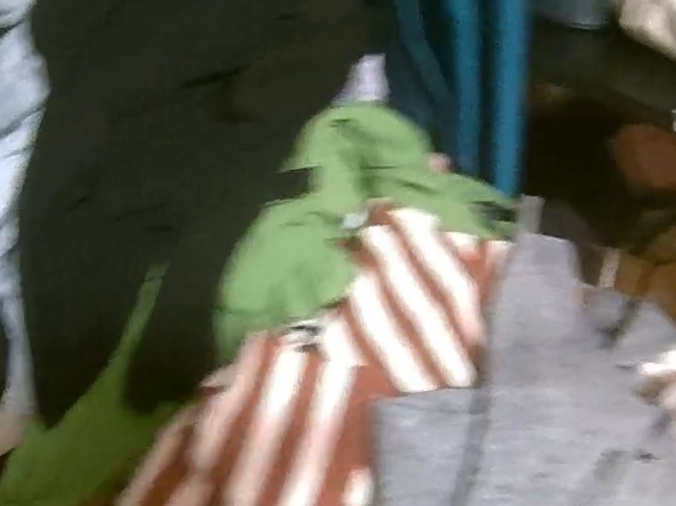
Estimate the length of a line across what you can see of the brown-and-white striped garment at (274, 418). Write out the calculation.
Physical size ≈ 11.9 cm
Opposite edges: (221, 370), (366, 501)
Size in the image = √((366 − 221)² + (501 − 370)²) = 195 px
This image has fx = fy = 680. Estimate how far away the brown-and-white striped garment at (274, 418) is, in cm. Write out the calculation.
Distance from the camera = focal length × physical size / size in the image = 680 × 11.9 / 195 = 41.5 cm
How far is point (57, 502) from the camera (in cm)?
44.8
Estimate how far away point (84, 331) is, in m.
0.458
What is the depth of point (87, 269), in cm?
44.6
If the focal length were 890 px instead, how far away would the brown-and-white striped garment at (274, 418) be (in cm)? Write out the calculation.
Distance from the camera = focal length × physical size / size in the image = 890 × 11.9 / 195 = 54.3 cm
